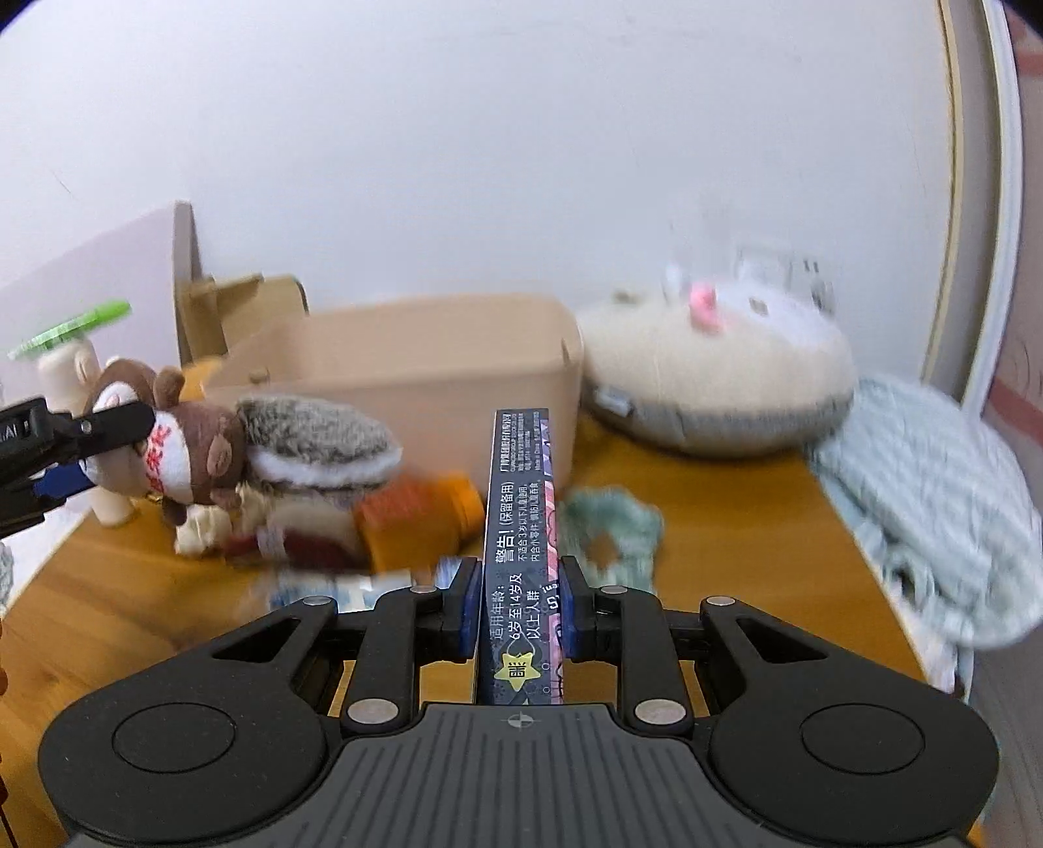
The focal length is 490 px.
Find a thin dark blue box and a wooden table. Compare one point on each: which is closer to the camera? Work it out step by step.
Thin dark blue box: at (519, 522), depth ≈ 12.9 cm
Wooden table: at (131, 620), depth ≈ 25.8 cm
Depths: 12.9 < 25.8
Closer to the camera: thin dark blue box
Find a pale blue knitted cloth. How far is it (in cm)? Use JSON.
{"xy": [933, 509], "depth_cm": 32.5}
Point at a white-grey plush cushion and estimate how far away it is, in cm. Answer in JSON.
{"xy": [711, 385], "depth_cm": 34.6}
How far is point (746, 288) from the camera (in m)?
0.41
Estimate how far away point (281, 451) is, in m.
0.23
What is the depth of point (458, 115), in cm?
48.9
